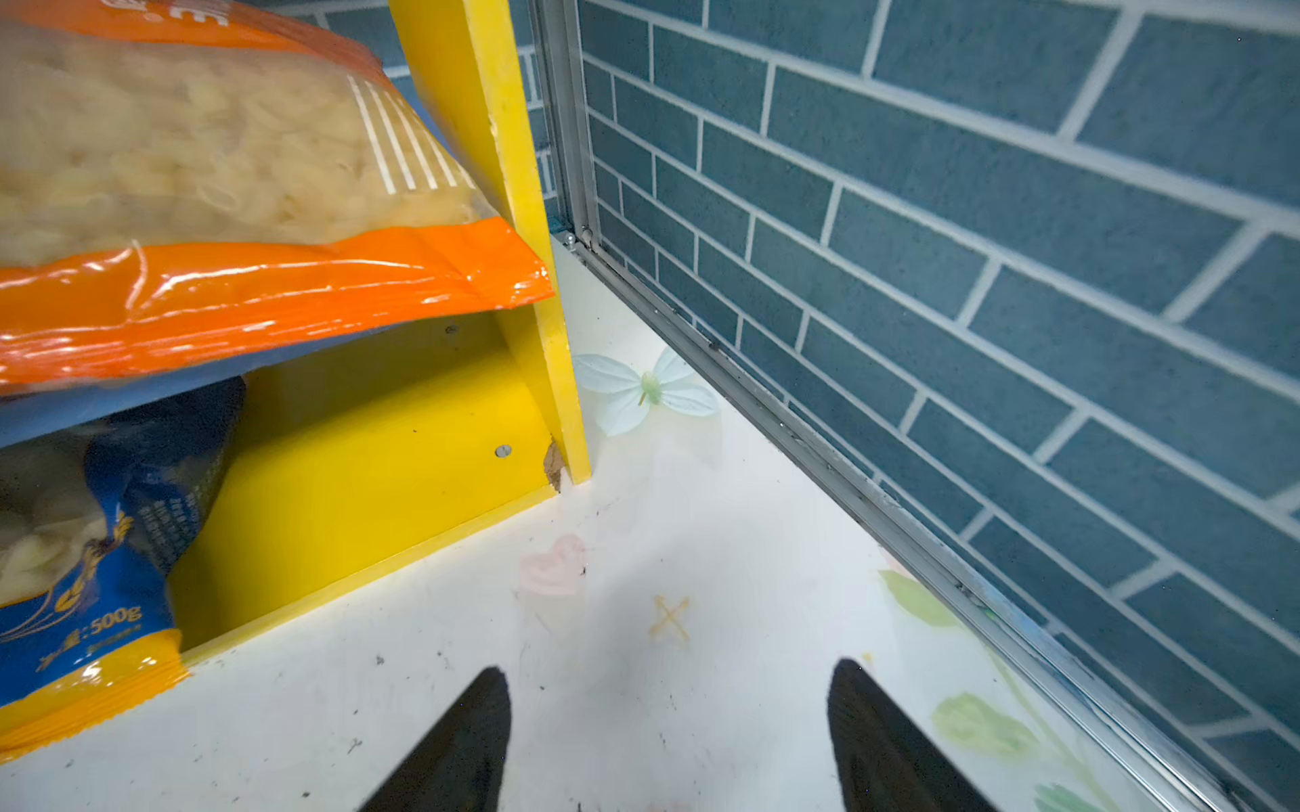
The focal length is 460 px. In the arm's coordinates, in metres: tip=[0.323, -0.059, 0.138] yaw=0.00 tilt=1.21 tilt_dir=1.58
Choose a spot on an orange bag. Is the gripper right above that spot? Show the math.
Orange bag: at (237, 204)
Going straight down, the gripper lands at: (662, 781)
Offset right in the picture: about -0.112 m
Offset up in the picture: about 0.099 m
Picture right, in the arm's axes = (cos(yaw), sin(yaw)) = (cos(0.00), sin(0.00)) = (1.000, 0.000)
Picture up, in the arm's axes = (-sin(yaw), cos(yaw)) = (0.000, 1.000)
Move = offset right * picture right + offset up * picture up = -0.112 * (1.000, 0.000) + 0.099 * (0.000, 1.000) = (-0.112, 0.099) m
Goal = tip + move = (0.323, -0.059) + (-0.112, 0.099) = (0.211, 0.040) m
Distance to move = sqrt((-0.112)^2 + 0.099^2) = 0.149 m
Lined up (within 0.02 m)? 0.149 >= 0.02, so no
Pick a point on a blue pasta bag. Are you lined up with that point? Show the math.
Blue pasta bag: at (151, 461)
Going straight down, the gripper lands at: (662, 781)
Offset right in the picture: about -0.240 m
Offset up in the picture: about 0.110 m
Picture right, in the arm's axes = (cos(yaw), sin(yaw)) = (cos(0.00), sin(0.00)) = (1.000, 0.000)
Picture up, in the arm's axes = (-sin(yaw), cos(yaw)) = (0.000, 1.000)
Move = offset right * picture right + offset up * picture up = -0.240 * (1.000, 0.000) + 0.110 * (0.000, 1.000) = (-0.240, 0.110) m
Goal = tip + move = (0.323, -0.059) + (-0.240, 0.110) = (0.083, 0.051) m
Distance to move = sqrt((-0.240)^2 + 0.110^2) = 0.264 m
Lined up (within 0.02 m)? 0.264 >= 0.02, so no
